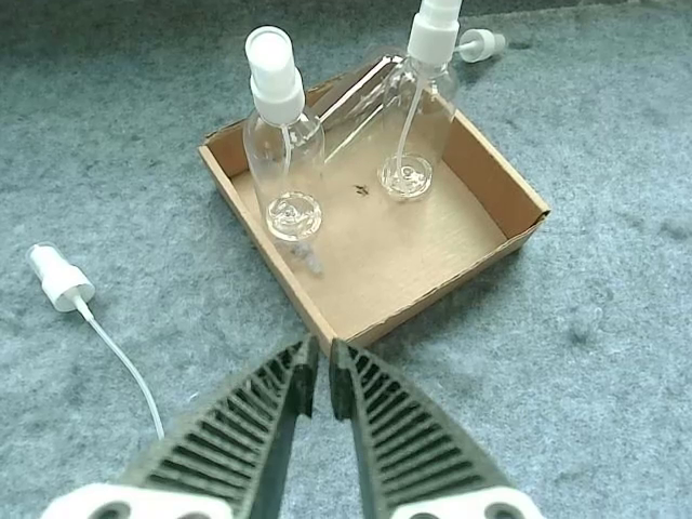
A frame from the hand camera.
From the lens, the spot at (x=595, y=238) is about 32 centimetres away.
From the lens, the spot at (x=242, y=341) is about 29 centimetres away.
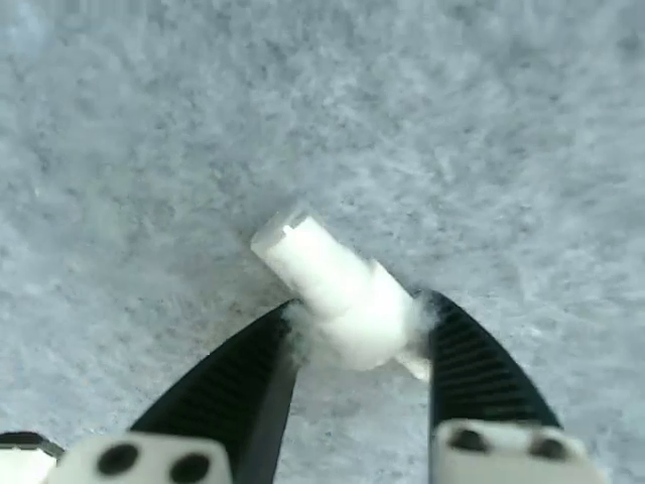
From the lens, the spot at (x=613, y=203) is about 10 centimetres away.
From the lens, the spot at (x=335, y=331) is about 11 centimetres away.
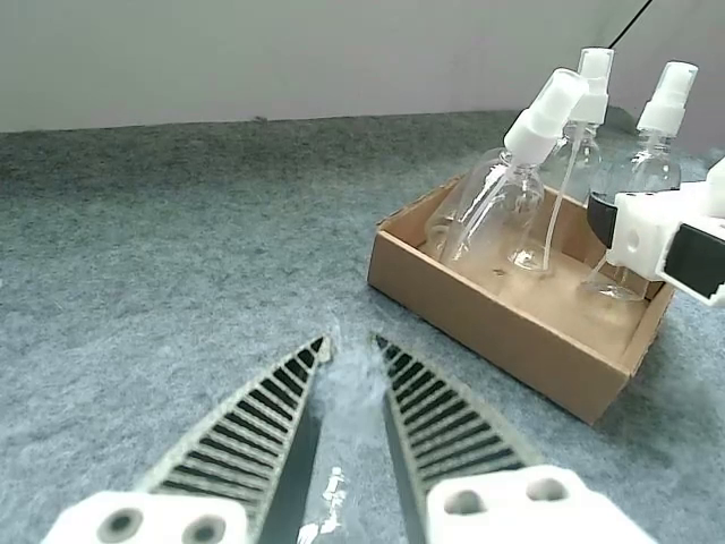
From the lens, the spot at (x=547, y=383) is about 27 centimetres away.
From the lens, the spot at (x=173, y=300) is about 28 centimetres away.
